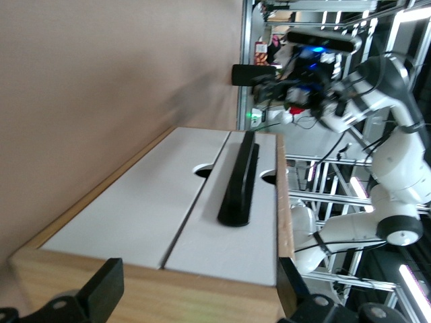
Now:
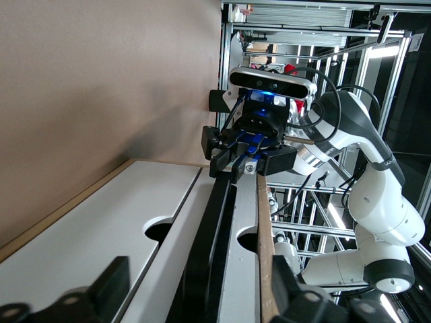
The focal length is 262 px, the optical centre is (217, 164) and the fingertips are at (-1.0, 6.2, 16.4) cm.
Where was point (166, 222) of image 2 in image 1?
[208, 168]
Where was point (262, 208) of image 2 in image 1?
[280, 159]
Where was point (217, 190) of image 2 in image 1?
[245, 145]
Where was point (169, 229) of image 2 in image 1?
[211, 171]
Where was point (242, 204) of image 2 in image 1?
[264, 156]
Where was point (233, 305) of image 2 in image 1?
[259, 210]
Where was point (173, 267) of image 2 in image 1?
[218, 191]
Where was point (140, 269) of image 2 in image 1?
[196, 191]
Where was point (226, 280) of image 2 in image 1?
[254, 198]
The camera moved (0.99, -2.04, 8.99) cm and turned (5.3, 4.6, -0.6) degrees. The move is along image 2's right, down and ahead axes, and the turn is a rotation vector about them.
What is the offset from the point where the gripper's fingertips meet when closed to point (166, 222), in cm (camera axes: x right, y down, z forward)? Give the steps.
Same point in image 1: (208, 168)
Lens distortion: small
Without the rotation = (208, 168) rotated by (-5.3, -4.6, 0.6) degrees = (187, 192)
Disparity in y = 192 − 222 = -30 px
Pixels from centre = 192 − 164 = 28 px
Depth = (focal length × move down − pixels from centre × move ahead) / disparity = (262 × (-2.04) − 28 × 8.99) / (-30) = (-534.48 − 251.72) / (-30) = -786.2 / (-30) = 26.2 cm
Right of the camera = (x − centre x) × depth / focal length = (166 − 217) × 26.2 / 262 = -5.1 cm
Down from the camera = (y − centre y) × depth / focal length = (222 − 164) × 26.2 / 262 = 5.8 cm
Offset = (right, down, depth) − fingertips = (-5.1, 5.8, 26.2) − (-1.0, 6.2, 16.4) = (-4.1, -0.4, 9.8) cm
Between the fingers? no
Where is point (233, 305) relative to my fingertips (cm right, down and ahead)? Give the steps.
Same point in image 1: (259, 210)
Lens distortion: small
Without the rotation = (259, 210) rotated by (-5.3, -4.6, 0.6) degrees = (238, 235)
Disparity in y = 235 − 305 = -70 px
Pixels from centre = 235 − 164 = 71 px
Depth = (focal length × move down − pixels from centre × move ahead) / disparity = (262 × (-2.04) − 71 × 8.99) / (-70) = (-534.48 − 638.29) / (-70) = -1172.77 / (-70) = 16.8 cm
Right of the camera = (x − centre x) × depth / focal length = (233 − 217) × 16.8 / 262 = 1.0 cm
Down from the camera = (y − centre y) × depth / focal length = (305 − 164) × 16.8 / 262 = 9.0 cm
Offset = (right, down, depth) − fingertips = (1.0, 9.0, 16.8) − (-1.0, 6.2, 16.4) = (2.0, 2.8, 0.4) cm
Between the fingers? no
